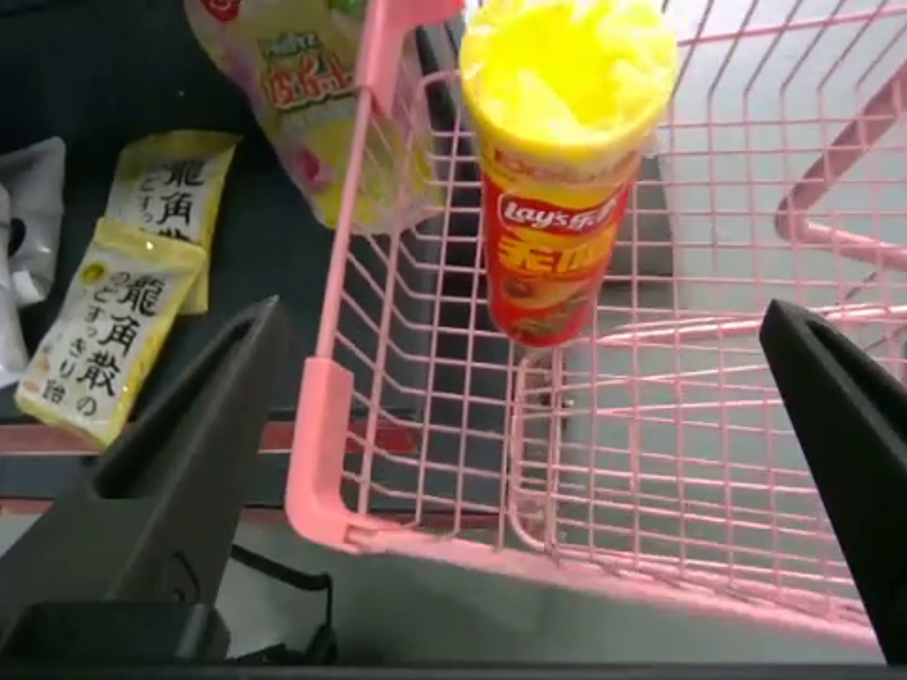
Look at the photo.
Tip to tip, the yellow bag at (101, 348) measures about 18.4 cm.
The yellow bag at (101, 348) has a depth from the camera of 54.1 cm.
